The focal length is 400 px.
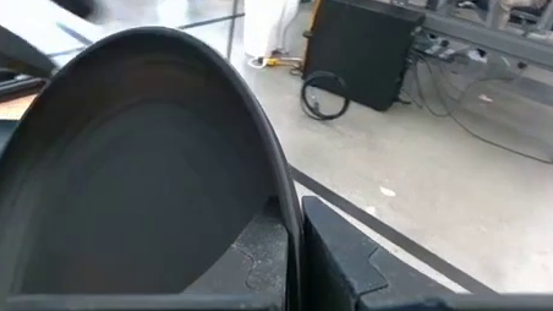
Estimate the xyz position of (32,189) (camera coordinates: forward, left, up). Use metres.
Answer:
(0.179, 0.113, -0.016)

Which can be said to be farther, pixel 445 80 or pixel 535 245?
pixel 445 80

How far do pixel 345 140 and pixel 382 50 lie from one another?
0.56m

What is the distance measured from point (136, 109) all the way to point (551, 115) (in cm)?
315.3

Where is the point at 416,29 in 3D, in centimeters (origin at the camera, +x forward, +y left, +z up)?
(218.7, -76.7, 69.0)

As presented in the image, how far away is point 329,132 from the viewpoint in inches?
87.84

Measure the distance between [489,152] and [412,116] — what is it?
0.47 metres

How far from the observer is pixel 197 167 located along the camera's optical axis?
145 millimetres

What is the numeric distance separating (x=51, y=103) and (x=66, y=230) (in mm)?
58

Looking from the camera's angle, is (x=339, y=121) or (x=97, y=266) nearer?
(x=97, y=266)

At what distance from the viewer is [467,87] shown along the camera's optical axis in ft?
9.40

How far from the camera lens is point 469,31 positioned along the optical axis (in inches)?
91.84

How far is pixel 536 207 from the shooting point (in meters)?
1.92

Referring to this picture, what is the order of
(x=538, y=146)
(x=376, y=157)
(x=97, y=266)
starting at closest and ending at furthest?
(x=97, y=266) → (x=376, y=157) → (x=538, y=146)

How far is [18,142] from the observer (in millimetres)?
179

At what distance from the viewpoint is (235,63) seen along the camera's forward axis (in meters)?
2.84

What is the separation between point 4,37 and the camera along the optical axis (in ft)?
0.40

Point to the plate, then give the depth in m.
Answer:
[141,165], 0.159 m
